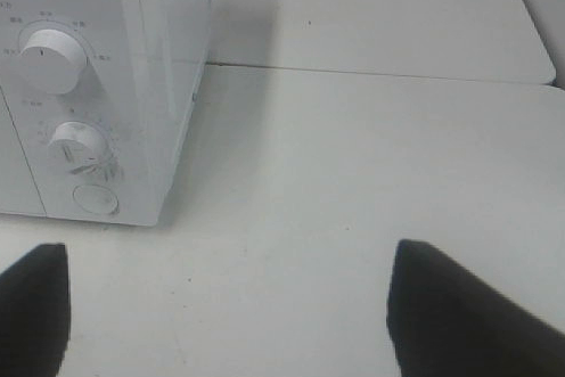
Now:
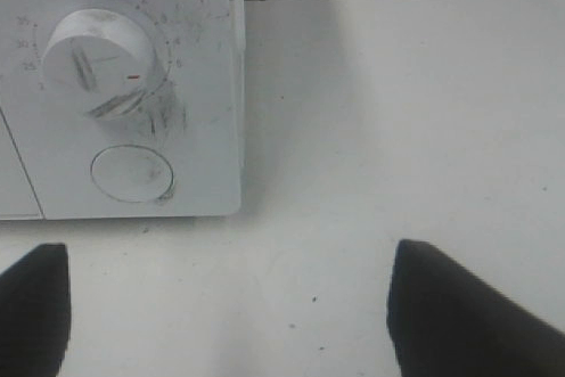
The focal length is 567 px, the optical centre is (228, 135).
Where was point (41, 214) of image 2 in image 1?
[45, 214]
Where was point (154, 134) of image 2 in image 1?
[107, 181]
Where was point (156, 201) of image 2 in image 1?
[109, 214]
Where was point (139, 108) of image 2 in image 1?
[97, 170]
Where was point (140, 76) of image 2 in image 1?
[95, 158]
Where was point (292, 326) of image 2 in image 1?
[175, 292]
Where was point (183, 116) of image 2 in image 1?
[122, 173]
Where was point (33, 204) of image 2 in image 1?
[41, 208]
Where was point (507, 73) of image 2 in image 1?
[365, 144]
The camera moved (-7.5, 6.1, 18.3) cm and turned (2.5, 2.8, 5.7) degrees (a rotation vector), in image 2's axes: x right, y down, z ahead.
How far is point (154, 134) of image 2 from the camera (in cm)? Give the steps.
Same point in image 1: (107, 181)
Lens distortion: small
With the camera's turn undone = (107, 181) rotated by (-2.5, -2.8, -5.7) degrees = (84, 220)
Disparity in y = 220 - 134 = 86 px
Pixels from centre = 220 - 135 = 85 px
Depth = (focal length × move down - pixels from centre × move ahead) / disparity = (567 × 6.1 - 85 × 18.3) / 86 = (3458.7 - 1555.5) / 86 = 1903.2 / 86 = 22.1 cm
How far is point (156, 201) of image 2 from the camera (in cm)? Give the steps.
Same point in image 1: (109, 214)
Lens distortion: small
With the camera's turn undone = (109, 214) rotated by (-2.5, -2.8, -5.7) degrees = (89, 253)
Disparity in x = 89 - 156 = -67 px
Pixels from centre = 89 - 228 = -139 px
Depth = (focal length × move right - pixels from centre × move ahead) / disparity = (567 × (-7.5) - (-139) × 18.3) / (-67) = (-4252.5 - (-2543.7)) / (-67) = -1708.8 / (-67) = 25.5 cm
